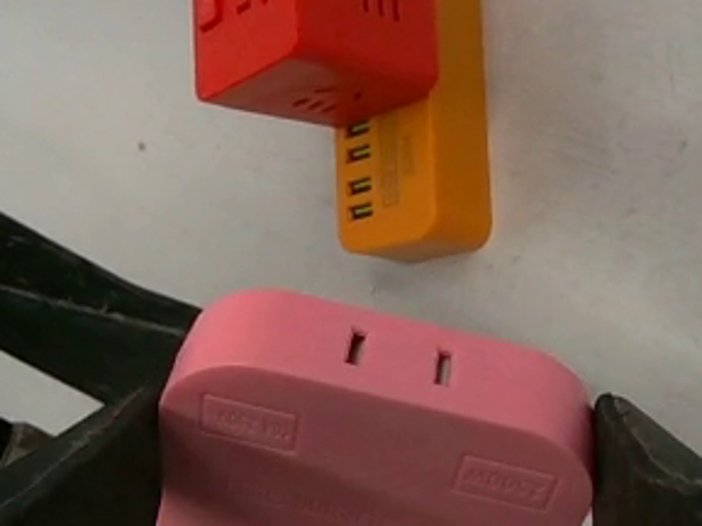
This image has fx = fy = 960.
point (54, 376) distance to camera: 19.7 centimeters
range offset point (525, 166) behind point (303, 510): 18.8 centimeters
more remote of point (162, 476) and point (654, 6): point (654, 6)
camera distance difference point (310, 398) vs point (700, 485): 2.9 centimeters
